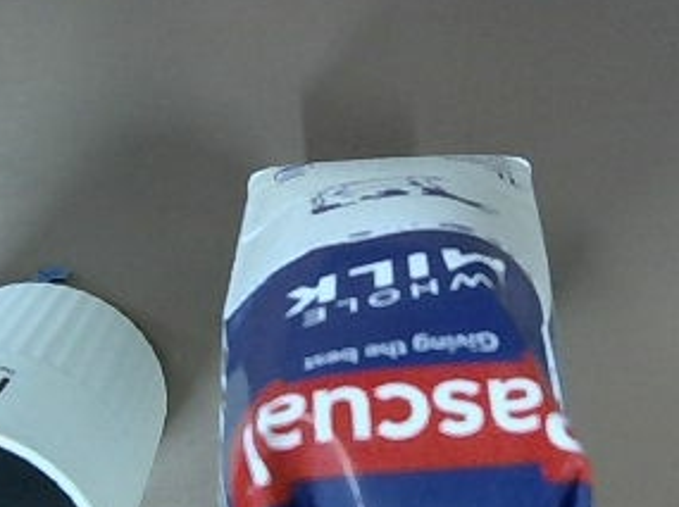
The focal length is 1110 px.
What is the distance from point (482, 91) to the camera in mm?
315

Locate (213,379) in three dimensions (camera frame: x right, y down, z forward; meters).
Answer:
(-0.040, 0.040, 0.352)

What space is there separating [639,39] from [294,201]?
128 mm

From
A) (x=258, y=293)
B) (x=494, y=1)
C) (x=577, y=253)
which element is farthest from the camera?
(x=577, y=253)

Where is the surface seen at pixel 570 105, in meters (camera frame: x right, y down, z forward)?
(0.065, -0.042, 0.315)

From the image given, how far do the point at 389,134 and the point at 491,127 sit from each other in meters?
0.029

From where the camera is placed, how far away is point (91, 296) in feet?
1.114

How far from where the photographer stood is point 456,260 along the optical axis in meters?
0.180

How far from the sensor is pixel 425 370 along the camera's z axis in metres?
0.153

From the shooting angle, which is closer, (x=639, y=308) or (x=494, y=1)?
(x=494, y=1)

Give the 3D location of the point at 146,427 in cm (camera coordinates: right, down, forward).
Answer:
(-5.6, 5.1, 32.0)

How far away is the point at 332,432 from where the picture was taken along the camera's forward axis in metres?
0.147

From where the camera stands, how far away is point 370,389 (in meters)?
0.152

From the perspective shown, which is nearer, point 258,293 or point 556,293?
point 258,293

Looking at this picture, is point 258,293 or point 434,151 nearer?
point 258,293

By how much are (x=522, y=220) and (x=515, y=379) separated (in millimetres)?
90

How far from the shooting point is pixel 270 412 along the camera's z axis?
154 millimetres

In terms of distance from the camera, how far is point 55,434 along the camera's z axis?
0.878ft

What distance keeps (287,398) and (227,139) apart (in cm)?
17.9

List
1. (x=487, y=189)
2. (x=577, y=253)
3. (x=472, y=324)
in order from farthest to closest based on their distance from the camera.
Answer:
1. (x=577, y=253)
2. (x=487, y=189)
3. (x=472, y=324)

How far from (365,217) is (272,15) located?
0.410ft

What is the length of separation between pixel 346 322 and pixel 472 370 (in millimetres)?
23

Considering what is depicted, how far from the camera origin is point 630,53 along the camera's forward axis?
310mm
